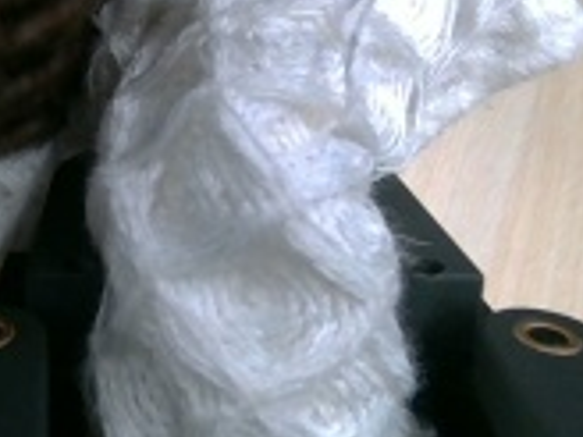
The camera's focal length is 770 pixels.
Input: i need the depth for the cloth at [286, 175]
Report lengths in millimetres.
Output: ~68 millimetres
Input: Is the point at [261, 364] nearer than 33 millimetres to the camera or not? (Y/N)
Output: N
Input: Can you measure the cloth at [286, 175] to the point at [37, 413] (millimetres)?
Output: ~29 millimetres
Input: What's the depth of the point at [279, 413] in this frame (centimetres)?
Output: ~6.6 centimetres
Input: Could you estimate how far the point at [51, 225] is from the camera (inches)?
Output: ~3.2 inches
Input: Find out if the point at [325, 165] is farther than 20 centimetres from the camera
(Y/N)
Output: N
